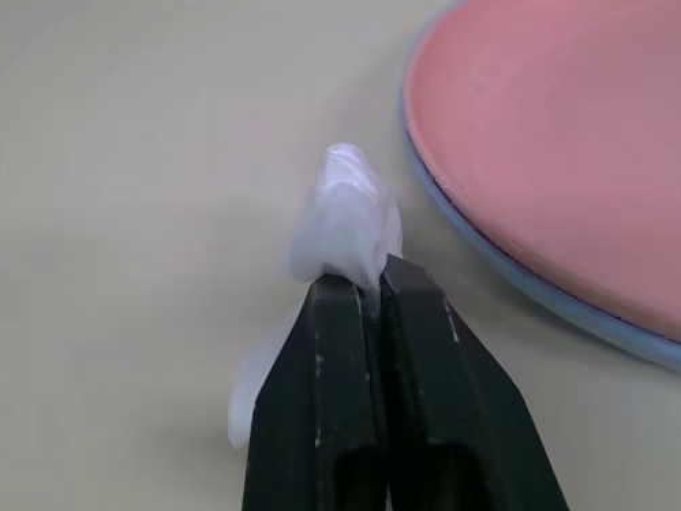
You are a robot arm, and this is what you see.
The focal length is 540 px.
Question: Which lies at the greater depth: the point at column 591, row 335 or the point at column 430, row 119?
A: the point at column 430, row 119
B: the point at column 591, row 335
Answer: A: the point at column 430, row 119

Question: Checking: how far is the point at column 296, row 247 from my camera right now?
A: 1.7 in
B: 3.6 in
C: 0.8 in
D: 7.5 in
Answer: B: 3.6 in

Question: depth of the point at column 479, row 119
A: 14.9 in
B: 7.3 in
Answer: B: 7.3 in

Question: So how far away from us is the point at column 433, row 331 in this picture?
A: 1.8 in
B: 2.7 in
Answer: B: 2.7 in

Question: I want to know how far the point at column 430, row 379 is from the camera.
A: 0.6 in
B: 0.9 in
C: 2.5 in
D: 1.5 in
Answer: C: 2.5 in

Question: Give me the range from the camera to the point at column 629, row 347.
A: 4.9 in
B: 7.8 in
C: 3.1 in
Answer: A: 4.9 in

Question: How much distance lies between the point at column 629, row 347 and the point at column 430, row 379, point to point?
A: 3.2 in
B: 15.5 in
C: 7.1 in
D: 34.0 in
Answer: A: 3.2 in

